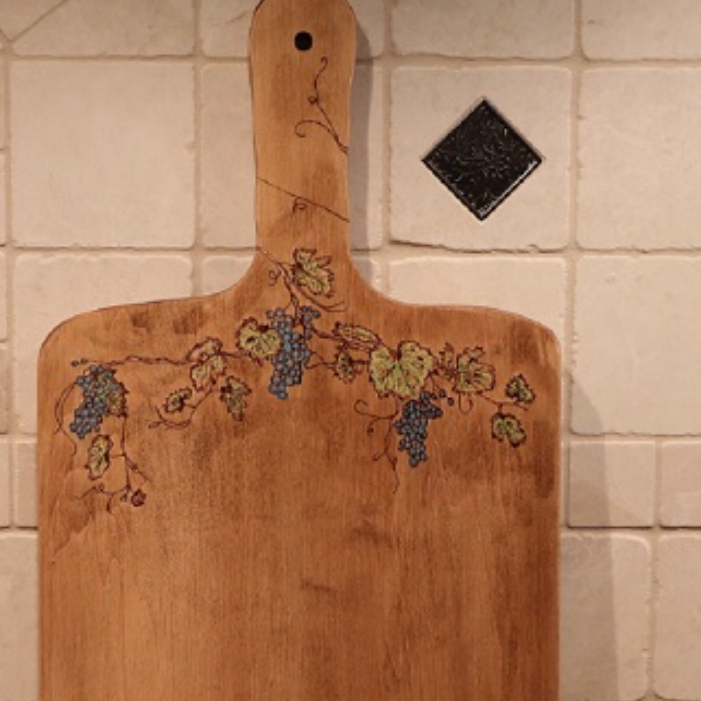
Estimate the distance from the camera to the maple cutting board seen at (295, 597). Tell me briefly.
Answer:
About 1.2 m.
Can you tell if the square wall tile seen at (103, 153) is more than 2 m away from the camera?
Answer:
no
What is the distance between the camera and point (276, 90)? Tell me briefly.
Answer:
Its depth is about 1.2 m.
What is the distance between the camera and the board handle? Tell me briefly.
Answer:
The board handle sits about 1.2 m away.
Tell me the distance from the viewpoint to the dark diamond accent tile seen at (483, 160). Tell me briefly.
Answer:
It's 1.2 m away.
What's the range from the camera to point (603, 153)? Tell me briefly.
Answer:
Close to 1.2 m.
